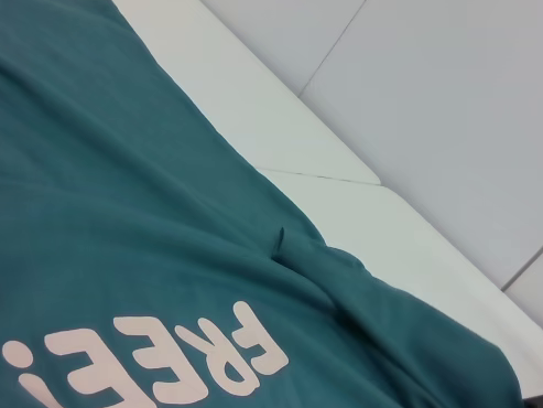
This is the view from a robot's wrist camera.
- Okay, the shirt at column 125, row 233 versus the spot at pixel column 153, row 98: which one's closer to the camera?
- Going with the shirt at column 125, row 233.
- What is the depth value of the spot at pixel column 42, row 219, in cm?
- Approximately 34.4 centimeters.
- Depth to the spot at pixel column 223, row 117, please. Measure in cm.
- Depth: 67.5 centimeters.
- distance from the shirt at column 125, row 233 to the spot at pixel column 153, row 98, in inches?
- It comes to 9.2 inches.
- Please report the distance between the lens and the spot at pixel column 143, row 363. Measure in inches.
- 12.1 inches from the camera.
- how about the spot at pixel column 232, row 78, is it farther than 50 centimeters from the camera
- yes
